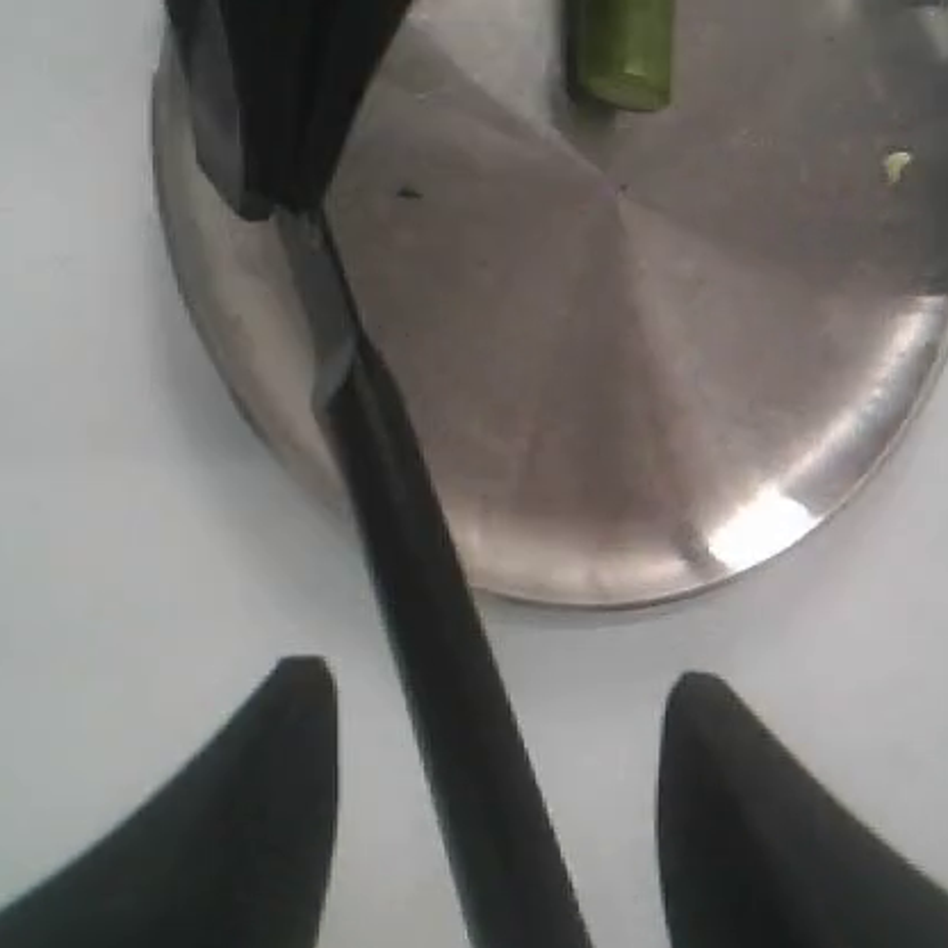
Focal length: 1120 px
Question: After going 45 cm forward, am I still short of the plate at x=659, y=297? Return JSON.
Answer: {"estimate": false}

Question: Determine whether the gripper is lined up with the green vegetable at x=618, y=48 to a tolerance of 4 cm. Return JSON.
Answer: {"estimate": false}

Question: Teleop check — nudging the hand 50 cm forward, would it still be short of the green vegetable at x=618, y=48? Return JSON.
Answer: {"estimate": false}

